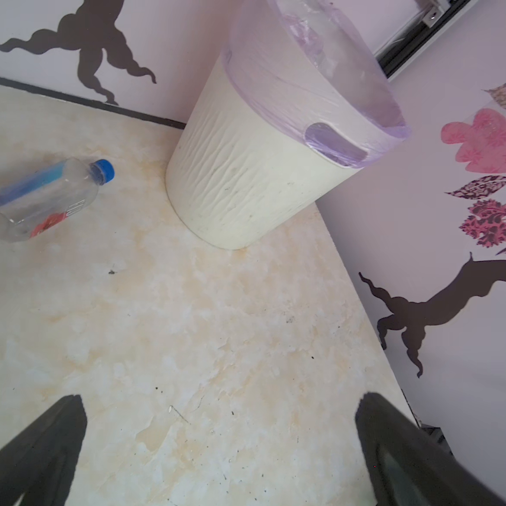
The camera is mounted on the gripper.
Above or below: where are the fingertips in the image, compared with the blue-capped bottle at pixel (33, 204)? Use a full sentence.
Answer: The fingertips appear below the blue-capped bottle at pixel (33, 204) in the image.
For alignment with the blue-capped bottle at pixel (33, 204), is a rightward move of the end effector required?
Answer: No.
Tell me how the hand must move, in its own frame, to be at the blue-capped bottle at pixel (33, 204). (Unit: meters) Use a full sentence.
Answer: The hand-frame displacement from the fingertips to the blue-capped bottle at pixel (33, 204) is 0.237 m left, 0.033 m down and 0.297 m forward.
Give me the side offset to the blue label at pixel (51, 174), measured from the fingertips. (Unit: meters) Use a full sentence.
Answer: The lateral shift required before the jaws line up with the blue label at pixel (51, 174) is 0.215 m left.
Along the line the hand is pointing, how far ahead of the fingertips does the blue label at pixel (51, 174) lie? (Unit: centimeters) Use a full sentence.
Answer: The approach depth from the fingertips to the blue label at pixel (51, 174) is about 31.3 cm.
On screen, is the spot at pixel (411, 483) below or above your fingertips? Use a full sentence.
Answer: The spot at pixel (411, 483) appears below the fingertips in the photo.
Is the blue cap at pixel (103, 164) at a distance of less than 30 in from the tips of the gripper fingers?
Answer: Yes.
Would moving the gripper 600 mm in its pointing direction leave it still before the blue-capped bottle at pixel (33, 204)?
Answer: No.
